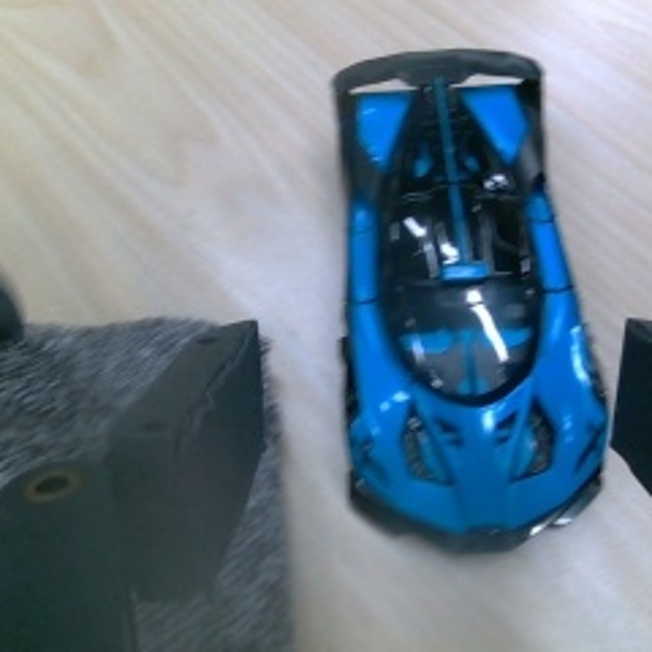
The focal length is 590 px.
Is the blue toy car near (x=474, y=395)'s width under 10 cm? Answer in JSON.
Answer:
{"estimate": true}
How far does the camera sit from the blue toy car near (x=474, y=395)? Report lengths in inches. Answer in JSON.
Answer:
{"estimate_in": 6.0}
